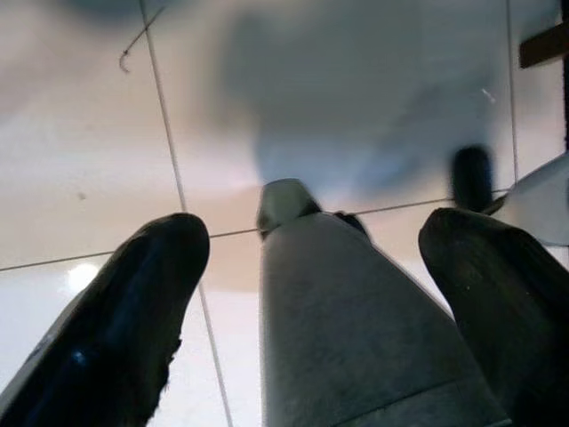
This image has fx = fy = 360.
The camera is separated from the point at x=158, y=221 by 3.7 inches.
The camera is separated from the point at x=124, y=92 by 22.7 inches.
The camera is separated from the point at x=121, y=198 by 23.1 inches.
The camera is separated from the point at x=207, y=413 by 25.2 inches.
